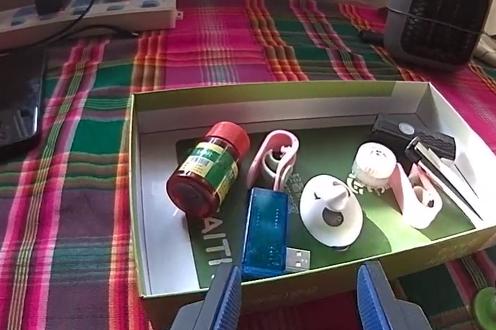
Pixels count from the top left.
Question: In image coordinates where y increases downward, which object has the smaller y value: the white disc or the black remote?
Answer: the black remote

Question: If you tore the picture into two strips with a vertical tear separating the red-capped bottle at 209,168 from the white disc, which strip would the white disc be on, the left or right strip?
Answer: right

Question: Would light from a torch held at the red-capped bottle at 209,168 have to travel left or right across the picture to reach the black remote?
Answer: right

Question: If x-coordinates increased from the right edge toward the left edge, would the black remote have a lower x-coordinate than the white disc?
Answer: yes

